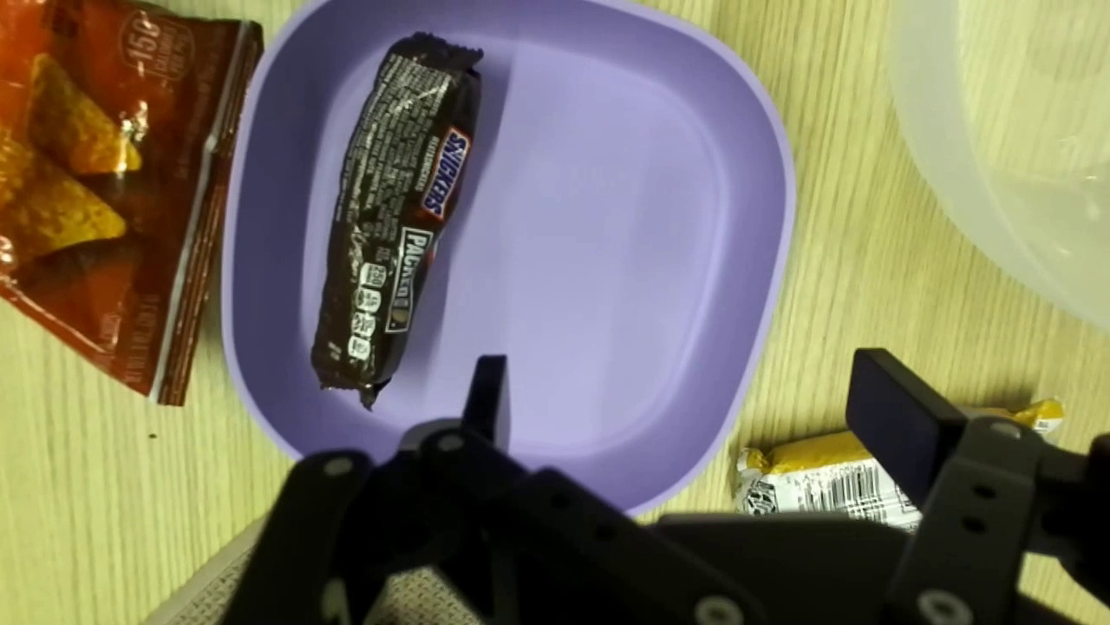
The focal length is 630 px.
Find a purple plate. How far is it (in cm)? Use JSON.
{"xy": [572, 243], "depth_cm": 24.0}
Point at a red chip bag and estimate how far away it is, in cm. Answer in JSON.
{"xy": [96, 174], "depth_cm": 20.1}
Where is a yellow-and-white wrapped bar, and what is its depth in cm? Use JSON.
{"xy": [832, 472], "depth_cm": 24.0}
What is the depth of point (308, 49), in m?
0.204
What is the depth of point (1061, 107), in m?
0.235
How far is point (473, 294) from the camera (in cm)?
24.3
